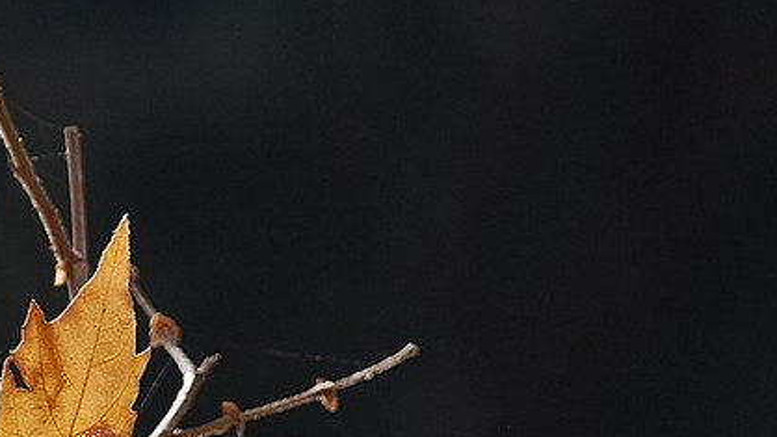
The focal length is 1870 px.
If you measured straight from the vertical thin twig seen at <77, 203> to pixel <64, 395> with a ruler, what would you get?
A: 7.4 centimetres B: 12.7 centimetres C: 21.6 centimetres
B

does pixel <64, 395> sit closer to the lens than the vertical thin twig seen at <77, 203> does
A: No B: Yes
B

